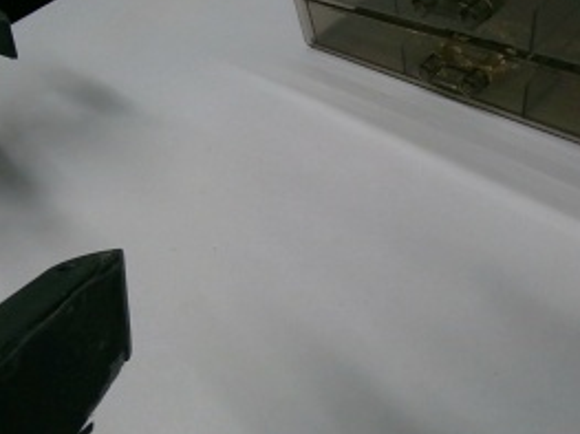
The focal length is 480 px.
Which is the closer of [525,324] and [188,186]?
[525,324]

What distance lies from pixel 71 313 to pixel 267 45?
0.976ft

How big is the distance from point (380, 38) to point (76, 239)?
0.198 metres

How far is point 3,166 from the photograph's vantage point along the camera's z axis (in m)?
0.332

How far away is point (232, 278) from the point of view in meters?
0.214

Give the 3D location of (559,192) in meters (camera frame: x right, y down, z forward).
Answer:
(0.111, -0.010, 0.193)

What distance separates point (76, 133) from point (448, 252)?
262mm

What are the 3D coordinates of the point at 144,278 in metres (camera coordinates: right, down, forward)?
(-0.069, 0.029, 0.230)

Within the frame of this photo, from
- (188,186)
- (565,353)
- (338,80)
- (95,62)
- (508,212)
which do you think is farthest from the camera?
(95,62)

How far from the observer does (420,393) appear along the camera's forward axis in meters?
0.159

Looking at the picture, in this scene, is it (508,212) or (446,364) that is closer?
(446,364)

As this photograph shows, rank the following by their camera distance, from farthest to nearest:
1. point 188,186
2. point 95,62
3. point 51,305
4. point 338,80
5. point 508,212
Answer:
point 95,62 > point 338,80 > point 188,186 > point 508,212 > point 51,305

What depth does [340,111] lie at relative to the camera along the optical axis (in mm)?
267

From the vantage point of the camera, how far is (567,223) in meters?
0.183

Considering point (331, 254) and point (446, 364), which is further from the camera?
point (331, 254)

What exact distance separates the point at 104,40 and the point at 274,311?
1.075 feet

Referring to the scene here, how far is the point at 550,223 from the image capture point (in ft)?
0.609

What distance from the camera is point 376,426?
0.157m

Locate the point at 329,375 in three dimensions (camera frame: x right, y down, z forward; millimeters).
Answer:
(15, 58, 173)

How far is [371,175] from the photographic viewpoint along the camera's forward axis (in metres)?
0.230

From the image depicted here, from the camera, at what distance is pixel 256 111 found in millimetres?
290

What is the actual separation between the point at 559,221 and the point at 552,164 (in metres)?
0.032

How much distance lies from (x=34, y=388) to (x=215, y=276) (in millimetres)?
156
